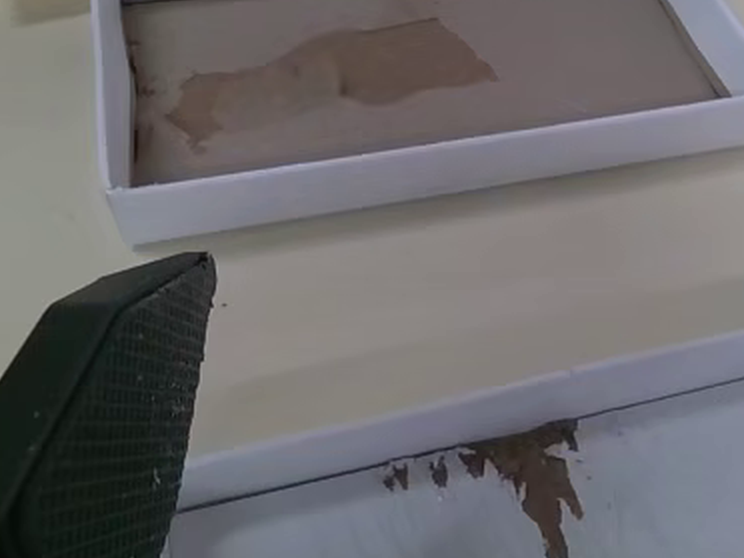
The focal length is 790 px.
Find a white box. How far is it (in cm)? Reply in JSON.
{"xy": [233, 201], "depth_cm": 19.4}
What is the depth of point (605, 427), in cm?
17.5
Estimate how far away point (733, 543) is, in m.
0.162
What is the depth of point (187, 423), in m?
0.091
